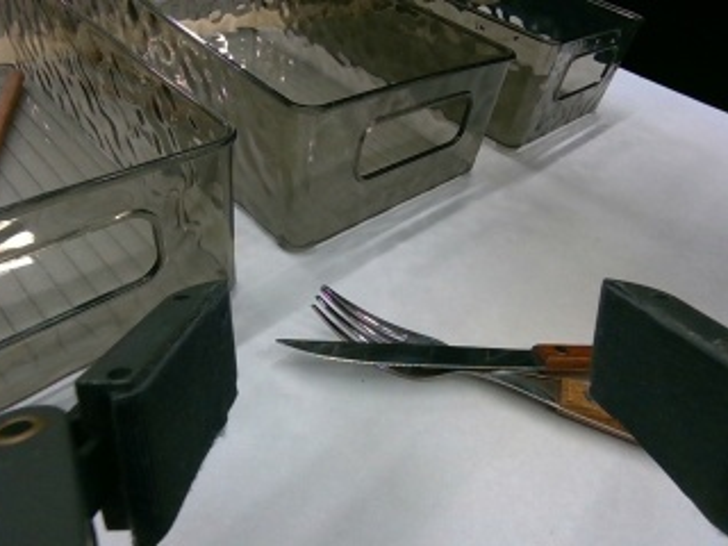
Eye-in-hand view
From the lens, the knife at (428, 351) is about 19.8 centimeters away.
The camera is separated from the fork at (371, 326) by 21.0 centimeters.
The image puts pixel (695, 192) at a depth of 35.0 centimeters.
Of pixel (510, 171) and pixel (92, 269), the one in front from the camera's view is pixel (92, 269).
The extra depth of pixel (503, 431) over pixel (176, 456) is 11.5 centimeters.
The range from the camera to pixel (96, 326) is 17.1 centimeters.
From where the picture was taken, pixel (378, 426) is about 18.2 centimeters away.
